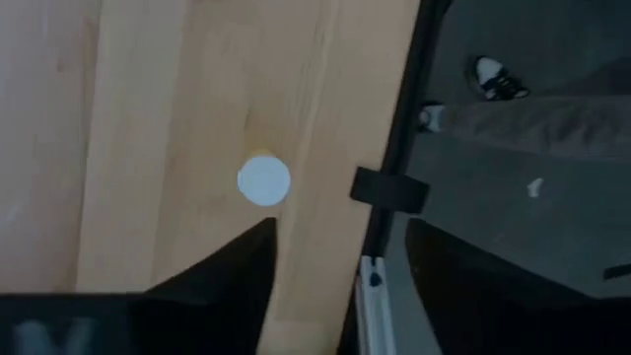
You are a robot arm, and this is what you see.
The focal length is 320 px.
Moving the black clamp only sideways to close the gap with the white cap near (263, 181), does it go right or left? Answer: Left
If the image were flipped so that up becomes down, which side of the black clamp would the white cap near (263, 181) be on, left or right? Answer: Left
